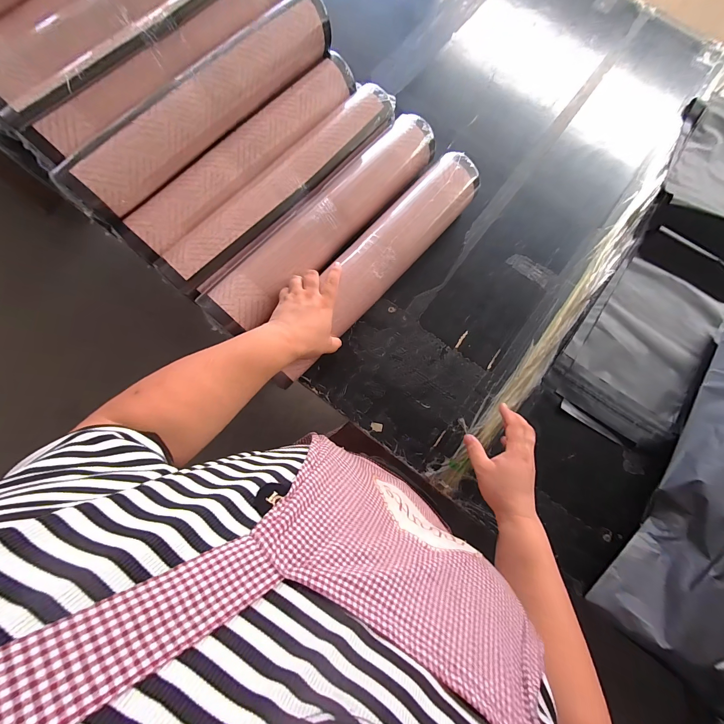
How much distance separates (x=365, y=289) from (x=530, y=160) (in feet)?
1.533

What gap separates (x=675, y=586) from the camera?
1.467ft

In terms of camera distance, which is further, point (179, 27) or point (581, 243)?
point (581, 243)

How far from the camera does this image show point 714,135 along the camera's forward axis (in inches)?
24.77

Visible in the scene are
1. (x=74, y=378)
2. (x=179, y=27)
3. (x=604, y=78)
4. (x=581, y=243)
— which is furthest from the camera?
(x=74, y=378)

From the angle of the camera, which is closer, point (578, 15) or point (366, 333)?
point (366, 333)

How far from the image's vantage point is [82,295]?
5.228 feet

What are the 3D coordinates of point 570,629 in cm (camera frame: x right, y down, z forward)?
(23.3, 29.9, 35.1)

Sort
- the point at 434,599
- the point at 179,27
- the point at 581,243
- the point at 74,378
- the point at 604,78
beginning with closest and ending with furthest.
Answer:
the point at 434,599
the point at 179,27
the point at 581,243
the point at 604,78
the point at 74,378

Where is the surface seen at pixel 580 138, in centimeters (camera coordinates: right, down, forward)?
(45.3, -46.5, 65.2)

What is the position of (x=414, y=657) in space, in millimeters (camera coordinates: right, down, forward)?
(32, 182, 192)

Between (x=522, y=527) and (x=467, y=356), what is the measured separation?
0.272 m

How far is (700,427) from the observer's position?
50.7cm

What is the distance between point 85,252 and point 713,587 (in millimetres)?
2296

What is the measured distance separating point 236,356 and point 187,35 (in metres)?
0.521

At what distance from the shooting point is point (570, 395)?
0.553 m

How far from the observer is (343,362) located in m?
0.545

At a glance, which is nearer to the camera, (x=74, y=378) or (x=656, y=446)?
(x=656, y=446)

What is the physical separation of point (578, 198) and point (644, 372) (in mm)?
354

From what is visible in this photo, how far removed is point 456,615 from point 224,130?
683mm

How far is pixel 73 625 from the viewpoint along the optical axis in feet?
0.437

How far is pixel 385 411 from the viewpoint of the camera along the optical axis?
53.2 centimetres

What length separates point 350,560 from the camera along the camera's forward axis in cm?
22.7
